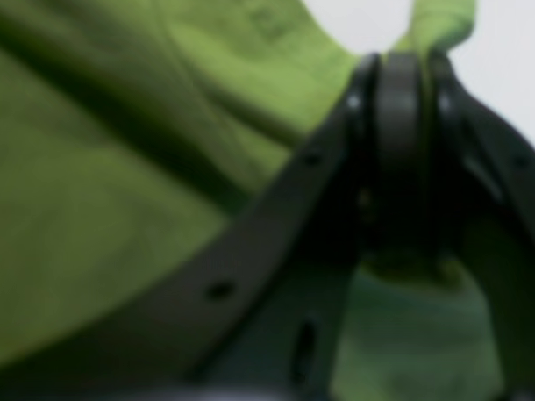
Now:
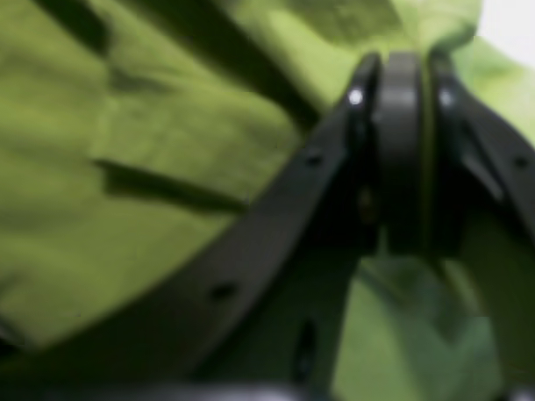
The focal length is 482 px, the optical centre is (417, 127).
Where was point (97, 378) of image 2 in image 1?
on the gripper
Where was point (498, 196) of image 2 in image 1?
on the gripper
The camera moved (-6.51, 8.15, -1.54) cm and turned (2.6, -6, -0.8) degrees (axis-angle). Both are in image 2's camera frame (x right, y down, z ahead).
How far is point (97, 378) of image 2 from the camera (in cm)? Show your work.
Match in image 1: it moves with the camera, so can't triangulate
Depth by eye: about 4.5 cm
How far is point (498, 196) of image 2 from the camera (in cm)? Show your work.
Match in image 1: it moves with the camera, so can't triangulate
Depth by eye: about 7.7 cm
